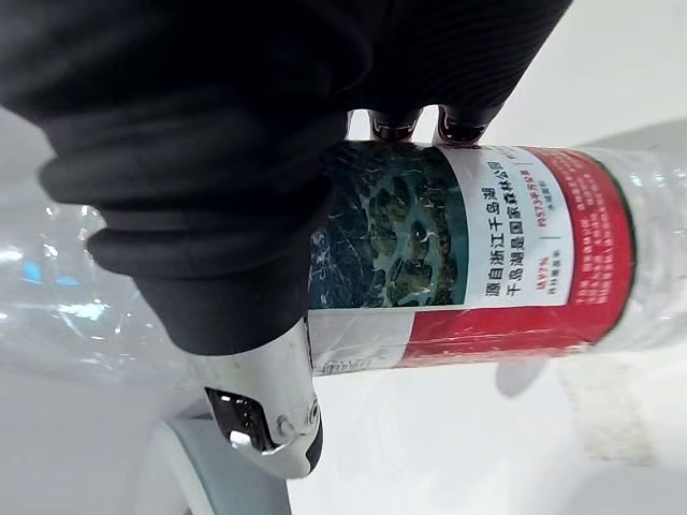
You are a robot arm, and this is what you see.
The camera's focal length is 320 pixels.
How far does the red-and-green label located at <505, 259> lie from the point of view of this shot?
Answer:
8.4 centimeters.
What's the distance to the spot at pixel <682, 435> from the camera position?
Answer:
9.9 centimeters.
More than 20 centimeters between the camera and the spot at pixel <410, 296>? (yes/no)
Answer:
No.
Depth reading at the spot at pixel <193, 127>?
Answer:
4.3 centimeters.
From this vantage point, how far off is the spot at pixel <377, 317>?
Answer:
8.4 centimeters.
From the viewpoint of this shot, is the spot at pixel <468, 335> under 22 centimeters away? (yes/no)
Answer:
Yes.
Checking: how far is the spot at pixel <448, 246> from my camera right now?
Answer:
8.0 centimeters.
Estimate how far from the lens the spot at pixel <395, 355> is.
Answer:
9.0 centimeters.
